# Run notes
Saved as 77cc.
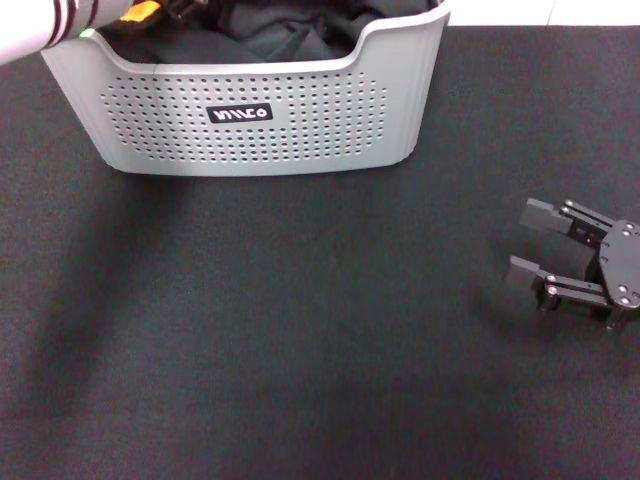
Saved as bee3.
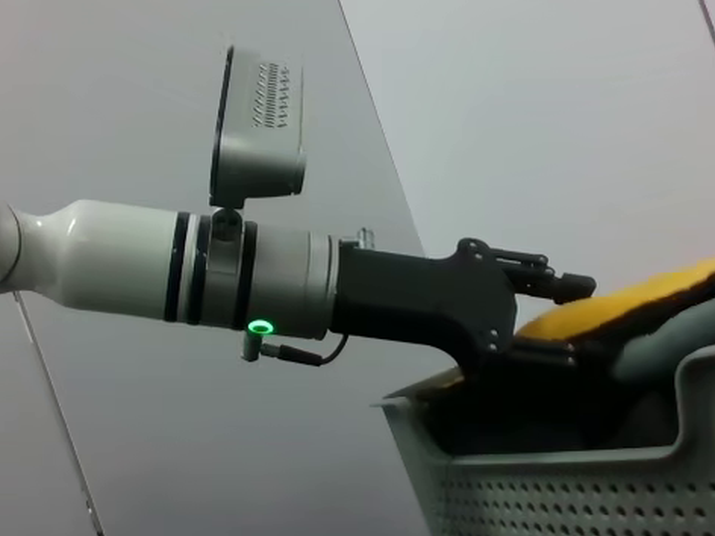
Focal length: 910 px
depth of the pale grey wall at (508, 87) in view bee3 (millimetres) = 790
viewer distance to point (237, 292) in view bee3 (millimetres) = 446
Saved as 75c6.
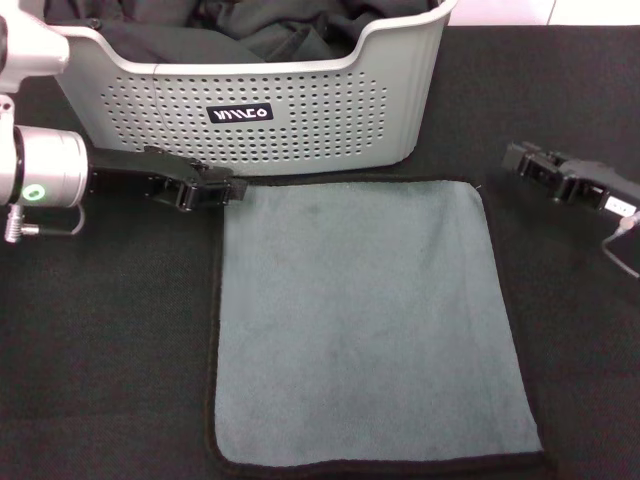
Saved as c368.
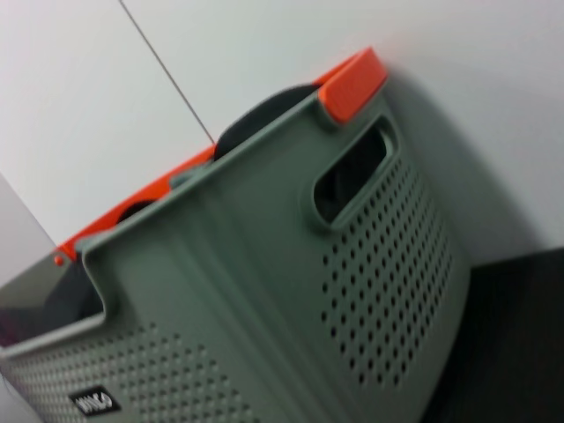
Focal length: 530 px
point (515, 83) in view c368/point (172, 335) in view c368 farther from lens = point (515, 83) in view c368
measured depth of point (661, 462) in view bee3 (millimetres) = 364
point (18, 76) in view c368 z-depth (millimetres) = 660
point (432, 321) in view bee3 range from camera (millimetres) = 455
